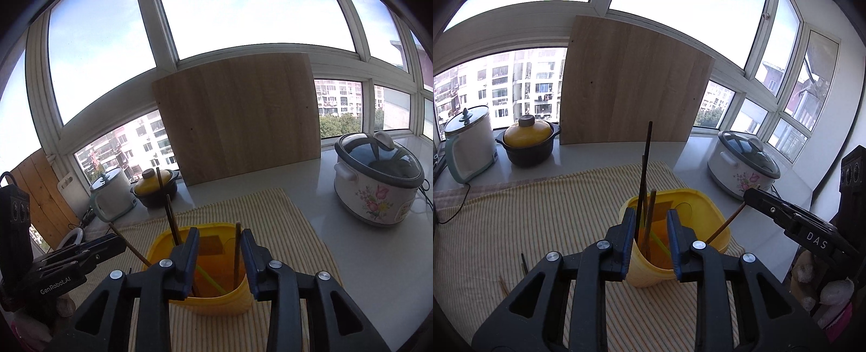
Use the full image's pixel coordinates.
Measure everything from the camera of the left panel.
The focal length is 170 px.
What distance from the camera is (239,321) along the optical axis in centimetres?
21.4

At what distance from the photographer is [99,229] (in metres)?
0.538

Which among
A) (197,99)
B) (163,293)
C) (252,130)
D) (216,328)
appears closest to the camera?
(163,293)

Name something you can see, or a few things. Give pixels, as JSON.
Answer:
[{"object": "stick", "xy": [237, 249]}, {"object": "pale ring", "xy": [72, 238]}]

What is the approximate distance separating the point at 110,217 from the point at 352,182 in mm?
764

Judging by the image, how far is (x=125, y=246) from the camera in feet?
0.519

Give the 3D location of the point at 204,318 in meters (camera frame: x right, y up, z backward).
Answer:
(-0.024, -0.233, -0.232)

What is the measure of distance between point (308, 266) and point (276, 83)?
0.526 metres

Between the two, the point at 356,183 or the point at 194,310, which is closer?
the point at 194,310

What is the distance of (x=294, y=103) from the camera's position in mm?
474

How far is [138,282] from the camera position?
67 millimetres

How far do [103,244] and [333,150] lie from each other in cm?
79.5

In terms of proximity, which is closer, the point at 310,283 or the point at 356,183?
the point at 310,283

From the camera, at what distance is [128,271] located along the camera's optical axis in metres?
0.352

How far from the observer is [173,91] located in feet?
1.519

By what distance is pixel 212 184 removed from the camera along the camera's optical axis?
1.985 ft

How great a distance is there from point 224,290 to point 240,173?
428mm

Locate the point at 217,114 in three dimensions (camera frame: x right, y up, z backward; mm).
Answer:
(-1, 238, -504)
